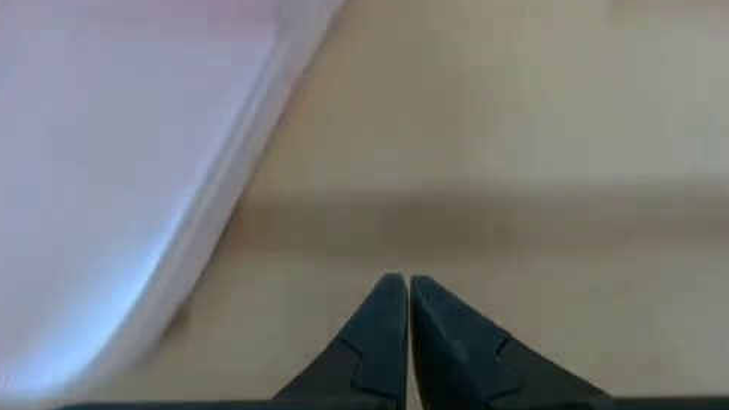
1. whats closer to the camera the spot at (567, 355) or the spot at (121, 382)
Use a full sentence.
Between the spot at (567, 355) and the spot at (121, 382), the lens is nearest to the spot at (567, 355).
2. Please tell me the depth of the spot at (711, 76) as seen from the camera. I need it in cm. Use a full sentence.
The photo places the spot at (711, 76) at a depth of 13 cm.
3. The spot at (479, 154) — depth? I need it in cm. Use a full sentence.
The spot at (479, 154) lies at roughly 14 cm from the camera.
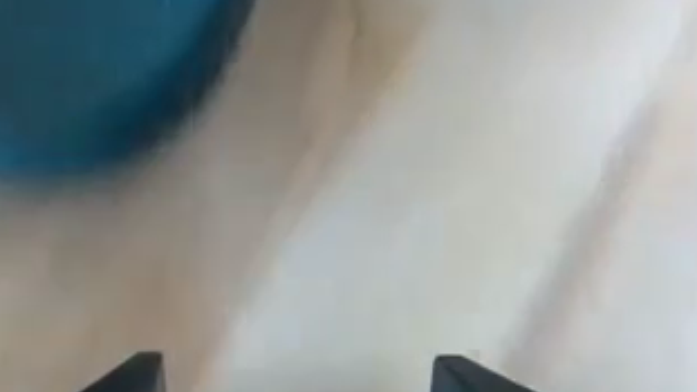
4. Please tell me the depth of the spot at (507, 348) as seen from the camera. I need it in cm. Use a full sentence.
The photo places the spot at (507, 348) at a depth of 15 cm.
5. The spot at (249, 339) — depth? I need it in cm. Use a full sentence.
The spot at (249, 339) lies at roughly 13 cm from the camera.
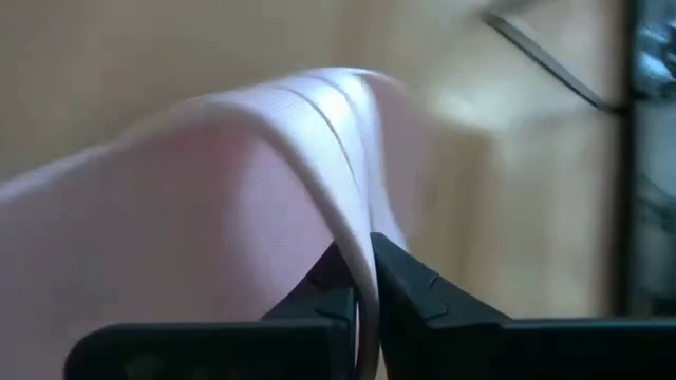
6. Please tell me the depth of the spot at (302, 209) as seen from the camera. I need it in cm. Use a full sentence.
The photo places the spot at (302, 209) at a depth of 15 cm.
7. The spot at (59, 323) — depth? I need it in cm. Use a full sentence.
The spot at (59, 323) lies at roughly 11 cm from the camera.
